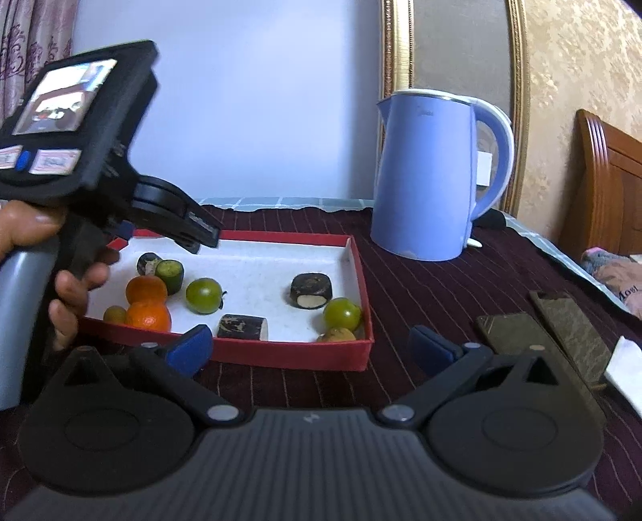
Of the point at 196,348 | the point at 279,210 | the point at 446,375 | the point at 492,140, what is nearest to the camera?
the point at 446,375

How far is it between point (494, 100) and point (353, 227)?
1.788 feet

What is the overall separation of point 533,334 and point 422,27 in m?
0.729

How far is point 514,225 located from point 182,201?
66.2 cm

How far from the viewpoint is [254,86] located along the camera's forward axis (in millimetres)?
769

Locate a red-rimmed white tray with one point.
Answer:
(353,256)

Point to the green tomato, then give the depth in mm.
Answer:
(204, 296), 263 mm

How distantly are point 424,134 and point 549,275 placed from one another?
0.933 ft

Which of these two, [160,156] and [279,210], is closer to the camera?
[279,210]

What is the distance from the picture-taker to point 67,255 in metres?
0.138

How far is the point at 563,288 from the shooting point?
30.9cm

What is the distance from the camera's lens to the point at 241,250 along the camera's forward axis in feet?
1.232

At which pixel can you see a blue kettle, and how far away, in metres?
(433, 176), 0.359 metres

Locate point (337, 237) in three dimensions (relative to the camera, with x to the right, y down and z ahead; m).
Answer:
(0.033, -0.021, 0.366)

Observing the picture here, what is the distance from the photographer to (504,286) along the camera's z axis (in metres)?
0.322

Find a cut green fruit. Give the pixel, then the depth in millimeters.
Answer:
[170,272], 290 millimeters

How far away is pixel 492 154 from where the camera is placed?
0.651 m

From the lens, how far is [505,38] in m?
0.507

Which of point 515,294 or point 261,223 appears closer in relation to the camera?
point 515,294

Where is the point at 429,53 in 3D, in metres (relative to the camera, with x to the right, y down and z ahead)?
(0.297, -0.501, 0.580)

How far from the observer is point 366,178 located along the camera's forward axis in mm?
839

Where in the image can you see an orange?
(146, 290)
